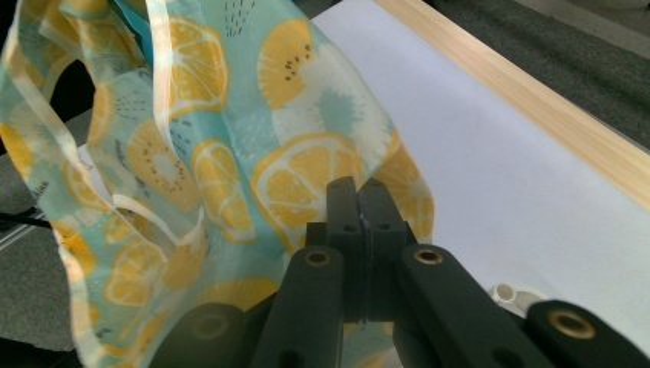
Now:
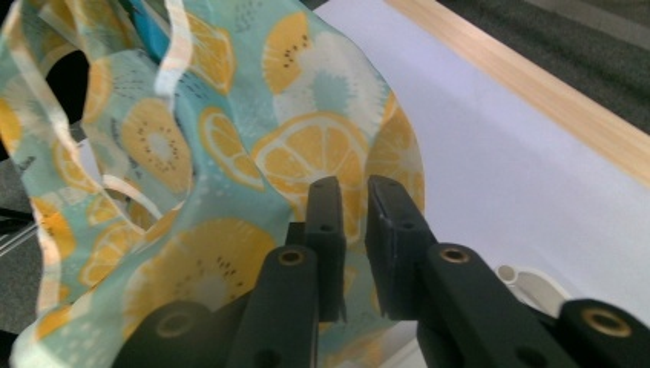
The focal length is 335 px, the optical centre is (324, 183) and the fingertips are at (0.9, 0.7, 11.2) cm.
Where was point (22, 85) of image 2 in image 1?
[27, 111]
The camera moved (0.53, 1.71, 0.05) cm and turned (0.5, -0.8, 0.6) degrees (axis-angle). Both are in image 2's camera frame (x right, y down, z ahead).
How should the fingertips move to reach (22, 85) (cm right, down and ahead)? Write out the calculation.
In image 1: (27, 111)
Lens distortion: small
Without the rotation = (27, 111) rotated by (-0.5, 0.8, -0.6) degrees = (35, 118)
Parallax in y = 118 - 85 = 33 px
Pixels from centre = 118 - 183 = -65 px
Depth = (focal length * move down - pixels from centre * move ahead) / parallax = (335 * 1.71 - (-65) * 0.05) / 33 = (572.85 - (-3.25)) / 33 = 576.1 / 33 = 17.5 cm
Right of the camera: about -16.0 cm
Down from the camera: about -5.2 cm
From the fingertips = (right, down, depth) - fingertips = (-16.0, -5.2, 17.5) - (0.9, 0.7, 11.2) = (-16.9, -5.9, 6.3) cm
Between the fingers? no
